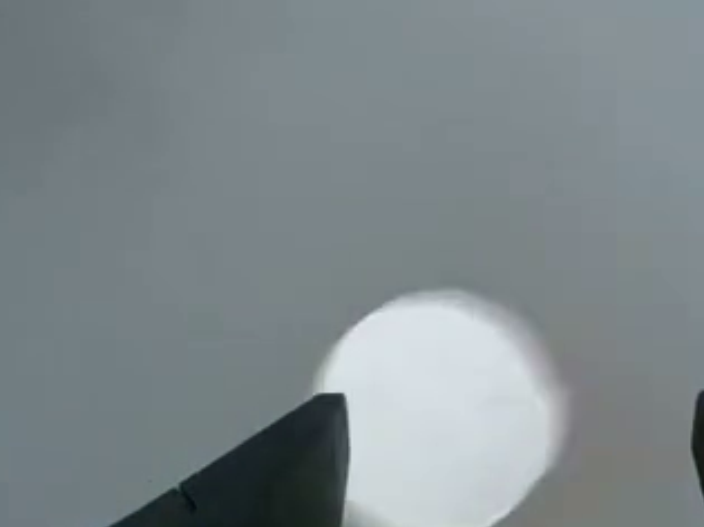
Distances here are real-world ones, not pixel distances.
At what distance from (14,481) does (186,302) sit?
76 mm

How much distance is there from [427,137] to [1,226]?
0.450 ft

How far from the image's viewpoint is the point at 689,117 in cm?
19.6

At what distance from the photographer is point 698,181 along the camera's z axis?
19.3 cm

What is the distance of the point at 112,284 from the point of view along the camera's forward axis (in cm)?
23.5

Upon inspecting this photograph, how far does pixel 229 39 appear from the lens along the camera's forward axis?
0.774ft

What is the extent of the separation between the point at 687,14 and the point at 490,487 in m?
0.151

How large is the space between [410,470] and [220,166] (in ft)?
0.425

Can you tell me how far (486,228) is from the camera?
0.678 feet

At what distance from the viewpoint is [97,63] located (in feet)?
0.809

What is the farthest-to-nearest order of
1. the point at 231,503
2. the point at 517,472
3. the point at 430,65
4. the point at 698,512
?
the point at 430,65, the point at 698,512, the point at 517,472, the point at 231,503

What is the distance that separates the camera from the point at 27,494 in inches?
9.20

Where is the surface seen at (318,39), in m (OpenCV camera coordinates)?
(-0.009, -0.067, 0.228)

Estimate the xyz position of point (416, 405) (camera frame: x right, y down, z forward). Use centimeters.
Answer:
(1.2, 2.6, 13.3)

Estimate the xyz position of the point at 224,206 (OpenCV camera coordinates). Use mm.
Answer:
(-37, -17, 229)

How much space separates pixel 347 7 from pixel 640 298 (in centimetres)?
12.2

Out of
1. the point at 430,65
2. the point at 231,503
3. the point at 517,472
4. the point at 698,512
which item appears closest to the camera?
the point at 231,503

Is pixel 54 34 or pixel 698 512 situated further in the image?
pixel 54 34

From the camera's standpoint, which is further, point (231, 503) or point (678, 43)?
point (678, 43)

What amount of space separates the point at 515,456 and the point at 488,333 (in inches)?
0.90

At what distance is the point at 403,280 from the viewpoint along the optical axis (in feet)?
0.692

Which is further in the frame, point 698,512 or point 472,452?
point 698,512

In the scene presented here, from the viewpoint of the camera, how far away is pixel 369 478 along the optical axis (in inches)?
5.19
